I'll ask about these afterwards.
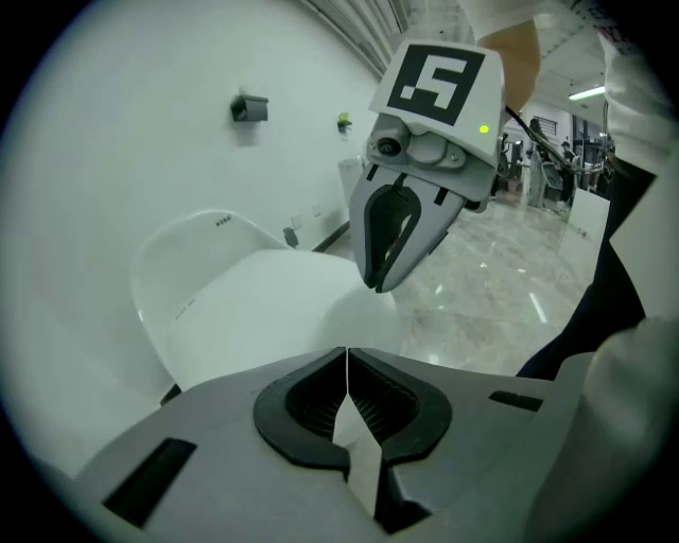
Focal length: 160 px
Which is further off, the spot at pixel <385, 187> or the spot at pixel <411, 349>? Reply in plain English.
It's the spot at pixel <411, 349>.

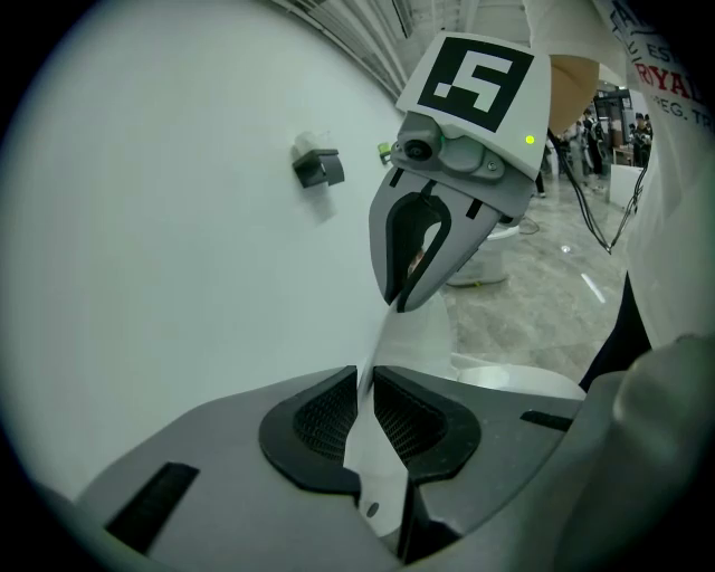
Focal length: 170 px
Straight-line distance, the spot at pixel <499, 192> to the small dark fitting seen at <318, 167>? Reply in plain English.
It's about 579 mm.

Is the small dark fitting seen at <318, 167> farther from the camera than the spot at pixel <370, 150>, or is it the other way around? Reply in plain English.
The spot at pixel <370, 150>.

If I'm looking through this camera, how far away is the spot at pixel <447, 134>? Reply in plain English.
86 mm.

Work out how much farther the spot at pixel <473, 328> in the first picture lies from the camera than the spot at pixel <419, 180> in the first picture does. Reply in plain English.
Looks like 441 mm.

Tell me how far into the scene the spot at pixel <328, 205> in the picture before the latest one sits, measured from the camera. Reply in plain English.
Close to 1374 mm.

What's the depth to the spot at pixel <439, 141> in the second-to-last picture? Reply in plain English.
Roughly 88 mm.

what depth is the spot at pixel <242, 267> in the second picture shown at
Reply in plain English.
Depth: 356 mm.

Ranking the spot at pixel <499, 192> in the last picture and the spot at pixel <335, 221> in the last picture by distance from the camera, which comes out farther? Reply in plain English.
It's the spot at pixel <335, 221> in the last picture.

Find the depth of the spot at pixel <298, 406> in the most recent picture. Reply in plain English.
I'd say 56 mm.

